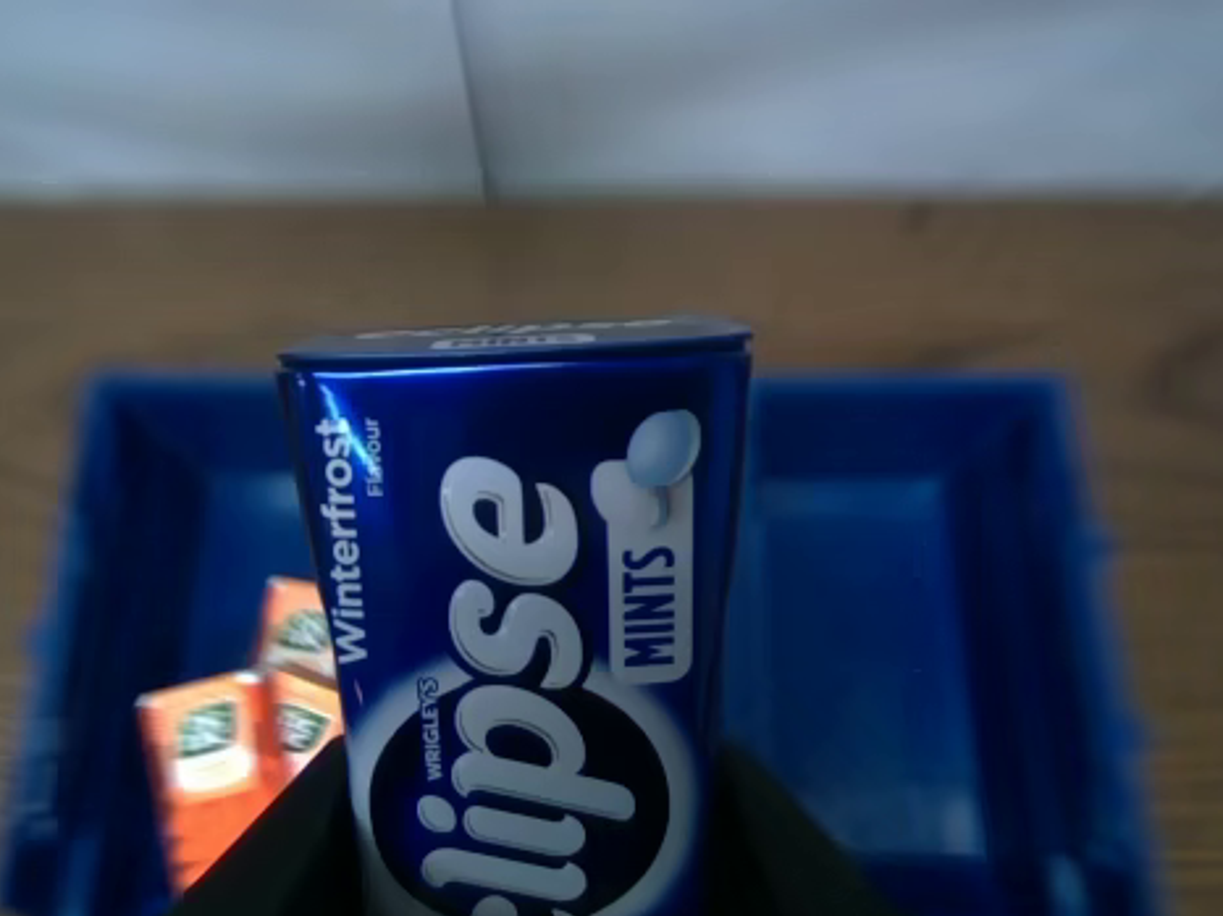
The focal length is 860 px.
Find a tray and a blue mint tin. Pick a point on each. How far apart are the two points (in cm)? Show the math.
Tray: pixel (917, 565), depth ≈ 33.1 cm
Blue mint tin: pixel (523, 631), depth ≈ 6.8 cm
Difference in the image plane ≈ 14.3 cm
Depth difference = 33.1 − 6.8 = 26.3 cm
Total distance = √(difference in the image plane² + depth difference²) = √(14.3² + 26.3²) = 29.9 cm
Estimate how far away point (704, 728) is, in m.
0.072
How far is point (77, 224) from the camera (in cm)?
40.1
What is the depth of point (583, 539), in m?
0.066
